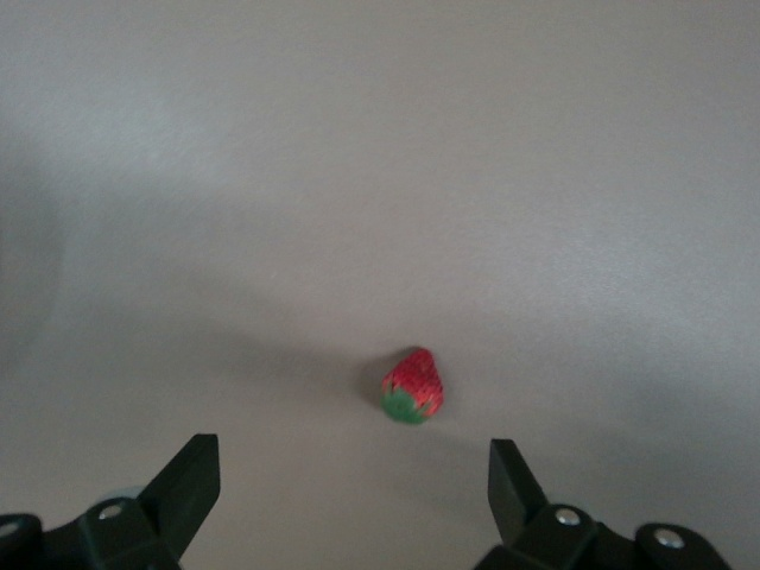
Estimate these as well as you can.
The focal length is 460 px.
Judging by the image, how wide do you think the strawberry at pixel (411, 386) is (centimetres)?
3.2cm
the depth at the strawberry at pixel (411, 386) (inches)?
8.5in
